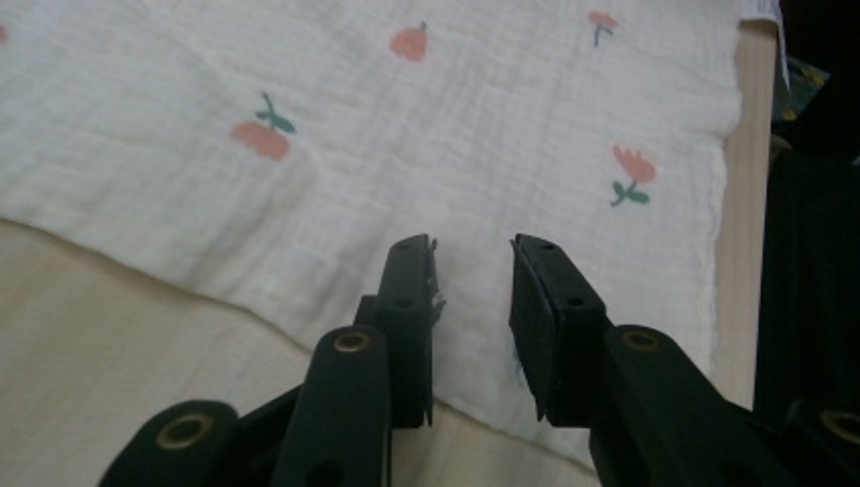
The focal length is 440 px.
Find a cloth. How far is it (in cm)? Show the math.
Location: (406, 130)
Opposite edges: (53, 232), (717, 232)
Size in pixels = 717 - 53 = 664 px
Real size ~ 21.4 cm
Depth = focal length * real size / size in pixels = 440 * 21.4 / 664 = 14.2 cm
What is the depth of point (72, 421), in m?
0.101
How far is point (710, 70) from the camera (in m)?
0.208
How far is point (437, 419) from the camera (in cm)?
11.7
